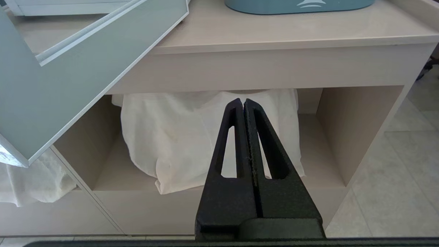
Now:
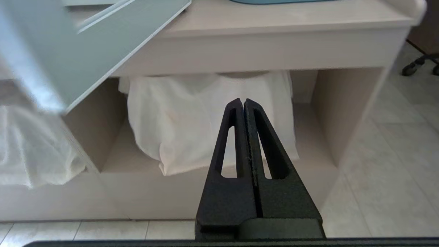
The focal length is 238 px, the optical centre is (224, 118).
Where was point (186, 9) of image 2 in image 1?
[183, 21]
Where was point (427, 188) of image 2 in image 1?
[437, 201]
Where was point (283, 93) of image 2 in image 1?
[289, 108]
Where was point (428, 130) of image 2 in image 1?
[437, 139]
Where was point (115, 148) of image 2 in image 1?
[109, 163]
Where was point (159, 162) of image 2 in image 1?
[155, 179]
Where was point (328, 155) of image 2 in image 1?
[336, 172]
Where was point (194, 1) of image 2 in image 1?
[192, 11]
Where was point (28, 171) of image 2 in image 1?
[15, 189]
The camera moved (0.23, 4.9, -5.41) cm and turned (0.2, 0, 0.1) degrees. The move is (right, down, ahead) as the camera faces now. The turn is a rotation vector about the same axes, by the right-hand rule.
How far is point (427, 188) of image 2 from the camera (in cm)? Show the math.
Same point in image 1: (437, 201)
Lens distortion: small
Without the rotation = (437, 201) rotated by (-0.2, 0, -0.1) degrees = (437, 202)
Disparity in y = 202 − 188 = 14 px
Pixels from centre = 202 − 118 = 84 px
Depth = (focal length × move down − pixels from centre × move ahead) / disparity = (238 × 4.9 − 84 × (-5.41)) / 14 = (1166.2 − (-454.44)) / 14 = 1620.64 / 14 = 115.8 cm
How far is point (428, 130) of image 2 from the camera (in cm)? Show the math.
Same point in image 1: (437, 139)
Lens distortion: small
Without the rotation = (437, 139) rotated by (-0.2, 0, -0.1) degrees = (437, 139)
Disparity in x = 437 − 428 = 9 px, too small to triangulate
Depth by eye ≈ 139.1 cm
